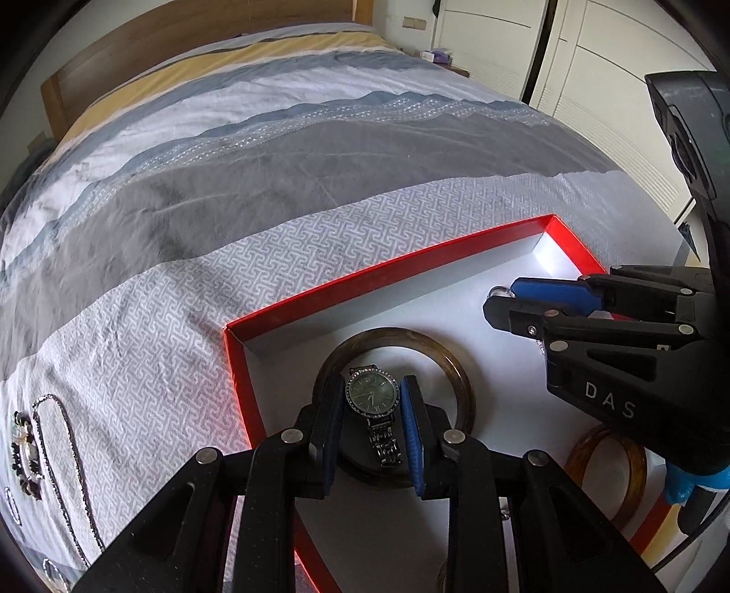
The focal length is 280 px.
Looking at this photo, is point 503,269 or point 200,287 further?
point 503,269

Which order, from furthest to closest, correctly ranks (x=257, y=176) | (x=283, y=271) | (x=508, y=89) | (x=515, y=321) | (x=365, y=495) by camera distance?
(x=508, y=89), (x=257, y=176), (x=283, y=271), (x=515, y=321), (x=365, y=495)

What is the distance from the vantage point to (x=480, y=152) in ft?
0.810

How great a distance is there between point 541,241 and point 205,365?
22.0 cm

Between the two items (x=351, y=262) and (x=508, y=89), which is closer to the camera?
(x=351, y=262)

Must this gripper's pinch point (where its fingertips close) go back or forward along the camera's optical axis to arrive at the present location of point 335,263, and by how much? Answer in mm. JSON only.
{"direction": "forward", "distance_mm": 27}

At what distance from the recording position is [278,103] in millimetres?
317

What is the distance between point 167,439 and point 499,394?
0.550 ft

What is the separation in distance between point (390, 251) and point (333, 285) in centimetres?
6.3

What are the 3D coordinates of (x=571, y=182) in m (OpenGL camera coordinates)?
(0.243, 0.155, -0.251)

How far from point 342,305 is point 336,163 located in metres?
0.152

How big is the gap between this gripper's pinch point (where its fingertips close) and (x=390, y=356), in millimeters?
16

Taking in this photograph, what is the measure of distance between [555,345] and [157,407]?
0.178 m

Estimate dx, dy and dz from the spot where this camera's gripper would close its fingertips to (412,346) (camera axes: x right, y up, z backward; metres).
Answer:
(0.020, 0.017, -0.004)

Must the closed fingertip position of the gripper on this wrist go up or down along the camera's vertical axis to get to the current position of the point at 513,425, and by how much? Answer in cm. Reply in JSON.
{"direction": "down", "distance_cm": 2.3}

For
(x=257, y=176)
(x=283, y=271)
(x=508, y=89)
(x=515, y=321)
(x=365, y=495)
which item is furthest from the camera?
(x=508, y=89)

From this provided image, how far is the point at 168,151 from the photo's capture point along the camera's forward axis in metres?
0.238

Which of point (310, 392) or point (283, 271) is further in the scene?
point (283, 271)

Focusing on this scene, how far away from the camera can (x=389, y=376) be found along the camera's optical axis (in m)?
0.118

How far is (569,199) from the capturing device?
0.743ft

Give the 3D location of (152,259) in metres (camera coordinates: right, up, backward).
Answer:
(-0.150, 0.035, -0.148)

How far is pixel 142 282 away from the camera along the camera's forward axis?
13.9 centimetres

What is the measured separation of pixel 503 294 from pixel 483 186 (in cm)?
10.7

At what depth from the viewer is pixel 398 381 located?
0.127 metres

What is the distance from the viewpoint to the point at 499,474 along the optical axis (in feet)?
0.211

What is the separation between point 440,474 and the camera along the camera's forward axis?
6.7 cm

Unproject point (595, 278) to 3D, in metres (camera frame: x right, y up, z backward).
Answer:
(0.118, 0.017, -0.113)
